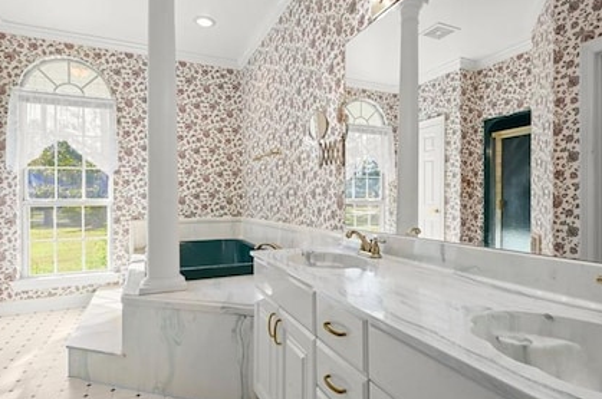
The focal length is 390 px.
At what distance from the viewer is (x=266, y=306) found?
71.2 inches

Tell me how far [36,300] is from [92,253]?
24.9 inches

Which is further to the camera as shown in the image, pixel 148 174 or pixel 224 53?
pixel 224 53

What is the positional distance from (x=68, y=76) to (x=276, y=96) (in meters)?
2.29

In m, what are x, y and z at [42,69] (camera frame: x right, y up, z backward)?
(-2.56, 1.30, -4.15)

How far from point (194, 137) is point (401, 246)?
3.48 m

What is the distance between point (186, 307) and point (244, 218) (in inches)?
94.2

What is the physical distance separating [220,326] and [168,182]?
0.97 metres

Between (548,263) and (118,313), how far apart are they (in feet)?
10.7

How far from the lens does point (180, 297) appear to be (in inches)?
92.1

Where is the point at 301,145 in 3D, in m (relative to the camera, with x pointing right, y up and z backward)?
(0.02, 0.41, -2.99)

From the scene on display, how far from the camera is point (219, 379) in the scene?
7.23 feet

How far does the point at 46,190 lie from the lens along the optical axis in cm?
417

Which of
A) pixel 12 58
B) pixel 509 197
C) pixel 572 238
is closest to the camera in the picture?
pixel 572 238

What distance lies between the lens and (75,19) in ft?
12.6

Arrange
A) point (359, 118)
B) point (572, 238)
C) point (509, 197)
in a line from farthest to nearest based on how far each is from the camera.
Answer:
point (359, 118)
point (509, 197)
point (572, 238)

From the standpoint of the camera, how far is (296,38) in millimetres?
3056

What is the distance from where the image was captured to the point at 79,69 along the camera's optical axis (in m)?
4.27

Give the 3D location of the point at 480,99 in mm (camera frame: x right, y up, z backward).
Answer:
(637, 351, -1315)

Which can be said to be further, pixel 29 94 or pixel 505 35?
pixel 29 94

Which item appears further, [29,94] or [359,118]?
[29,94]

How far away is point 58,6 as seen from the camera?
11.8 feet

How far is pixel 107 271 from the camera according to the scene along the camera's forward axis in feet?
14.2
